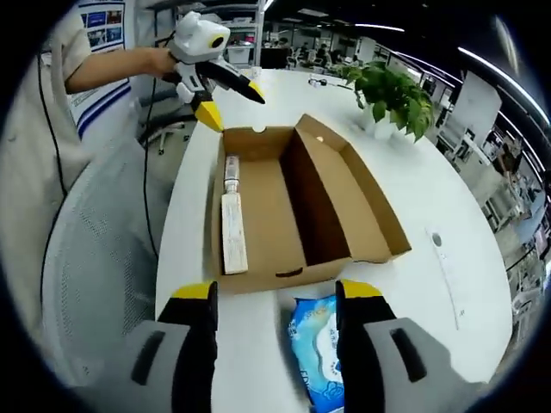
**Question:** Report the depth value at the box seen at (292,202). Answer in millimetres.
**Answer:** Roughly 341 mm.

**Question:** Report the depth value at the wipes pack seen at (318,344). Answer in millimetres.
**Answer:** Roughly 159 mm.

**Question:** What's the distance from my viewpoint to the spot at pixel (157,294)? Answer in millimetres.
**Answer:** Roughly 209 mm.

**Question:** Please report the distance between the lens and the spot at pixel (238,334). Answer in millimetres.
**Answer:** Roughly 195 mm.

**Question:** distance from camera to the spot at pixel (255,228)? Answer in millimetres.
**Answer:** Roughly 300 mm.

